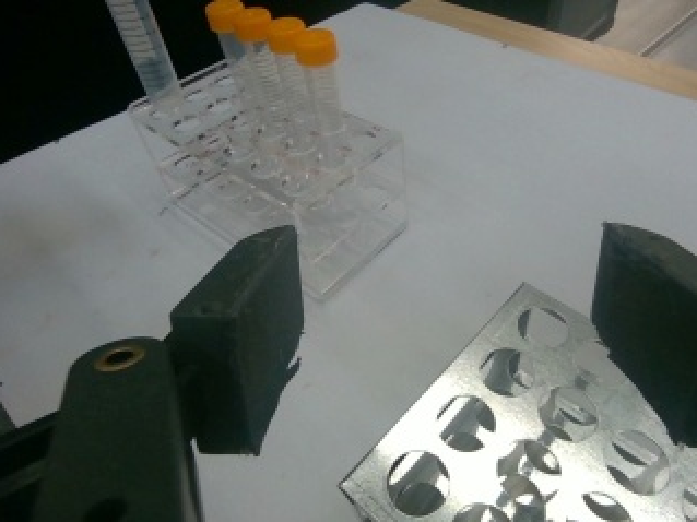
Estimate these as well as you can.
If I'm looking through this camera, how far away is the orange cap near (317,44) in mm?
230
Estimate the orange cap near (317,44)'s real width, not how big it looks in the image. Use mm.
19
